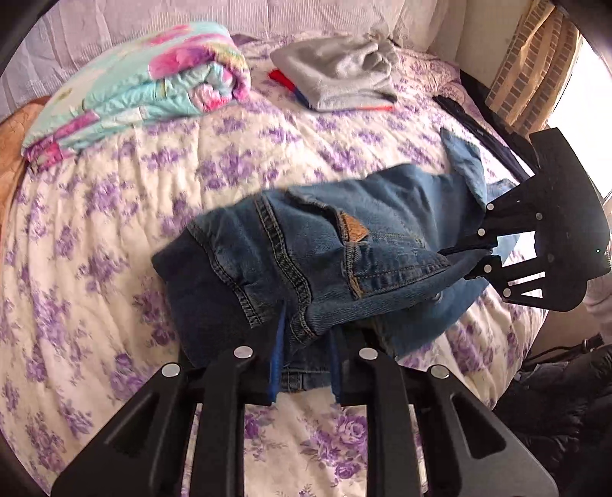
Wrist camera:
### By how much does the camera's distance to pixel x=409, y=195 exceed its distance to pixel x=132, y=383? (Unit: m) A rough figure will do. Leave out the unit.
0.11

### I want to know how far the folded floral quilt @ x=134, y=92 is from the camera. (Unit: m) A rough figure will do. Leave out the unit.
0.22

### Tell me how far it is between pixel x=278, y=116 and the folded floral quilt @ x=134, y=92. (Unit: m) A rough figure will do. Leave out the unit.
0.24

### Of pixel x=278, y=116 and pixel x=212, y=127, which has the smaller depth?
pixel x=212, y=127

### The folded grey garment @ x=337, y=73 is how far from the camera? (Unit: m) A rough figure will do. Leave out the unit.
0.35

